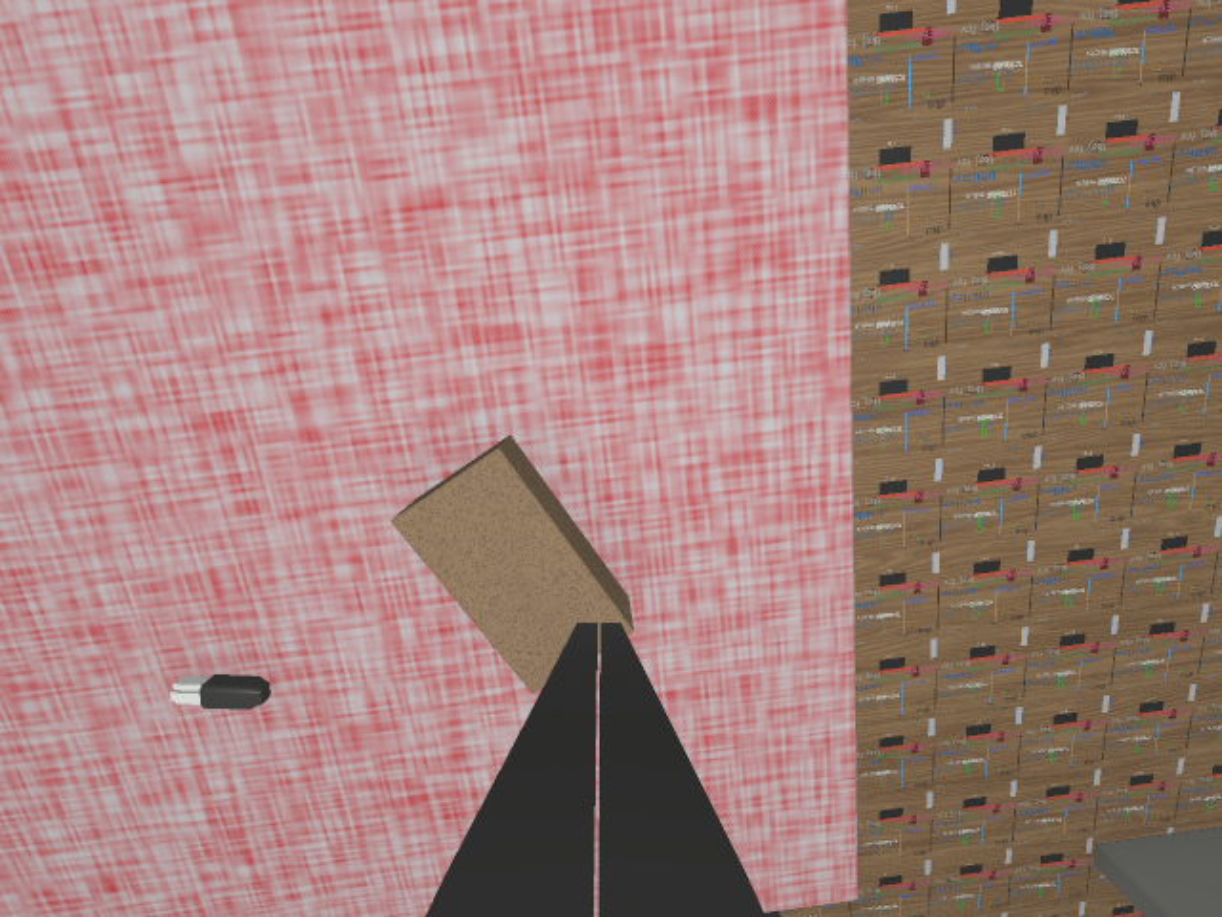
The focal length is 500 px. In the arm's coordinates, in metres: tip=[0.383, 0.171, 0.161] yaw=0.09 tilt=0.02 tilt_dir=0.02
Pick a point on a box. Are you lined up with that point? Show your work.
Box: at (512, 560)
Where the gripper would land: (594, 475)
Gap right in the picture ≈ -0.037 m
Gap up in the picture ≈ -0.031 m
Picture right, in the arm's axes = (cos(yaw), sin(yaw)) = (cos(0.09), sin(0.09)) = (0.996, 0.090)
Picture up, in the arm's axes = (-sin(yaw), cos(yaw)) = (-0.090, 0.996)
Move = gap right × picture right + gap up × picture up = -0.037 × (0.996, 0.090) + (-0.031) × (-0.090, 0.996) = (-0.034, -0.034) m
Target = tip + move = (0.383, 0.171) + (-0.034, -0.034) = (0.349, 0.137) m
Distance to move = √((-0.034)² + (-0.034)²) = 0.048 m
Lined up (within 0.02 m)? 0.048 ≥ 0.02, so no
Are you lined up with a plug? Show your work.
Plug: at (222, 692)
Where the gripper would land: (594, 475)
Gap right in the picture ≈ -0.190 m
Gap up in the picture ≈ -0.112 m
Picture right, in the arm's axes = (cos(yaw), sin(yaw)) = (cos(0.09), sin(0.09)) = (0.996, 0.090)
Picture up, in the arm's axes = (-sin(yaw), cos(yaw)) = (-0.090, 0.996)
Move = gap right × picture right + gap up × picture up = -0.190 × (0.996, 0.090) + (-0.112) × (-0.090, 0.996) = (-0.179, -0.129) m
Target = tip + move = (0.383, 0.171) + (-0.179, -0.129) = (0.204, 0.042) m
Distance to move = √((-0.179)² + (-0.129)²) = 0.221 m
Lined up (within 0.02 m)? 0.221 ≥ 0.02, so no
